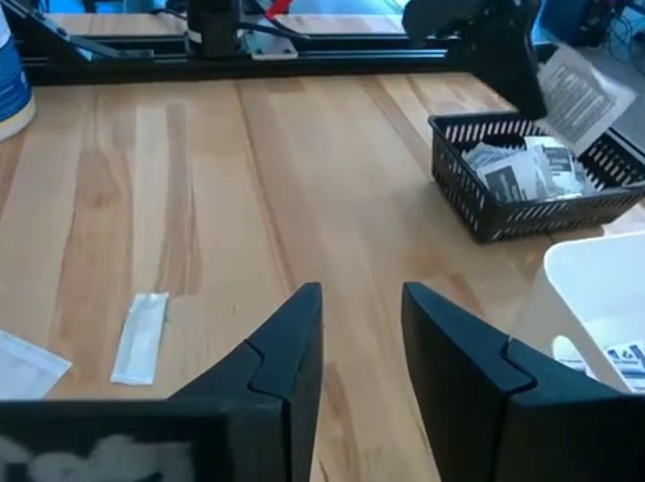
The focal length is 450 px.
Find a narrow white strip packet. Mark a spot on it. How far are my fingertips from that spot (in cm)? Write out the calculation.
Where the fingertips would meet: pixel (373, 308), depth: about 10.9 cm
Narrow white strip packet: pixel (142, 330), depth: about 26.0 cm
Ahead = object depth - fingertip depth = 26.0 - 10.9 = 15.1 cm
Right of the fingertips: about -11.9 cm
Down from the fingertips: about 3.9 cm
Distance = sqrt(ahead^2 + right^2 + down^2) = sqrt(15.1^2 + (-11.9)^2 + 3.9^2) = 19.6 cm
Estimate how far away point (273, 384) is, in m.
0.061
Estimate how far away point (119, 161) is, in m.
0.367
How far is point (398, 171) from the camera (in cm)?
39.8
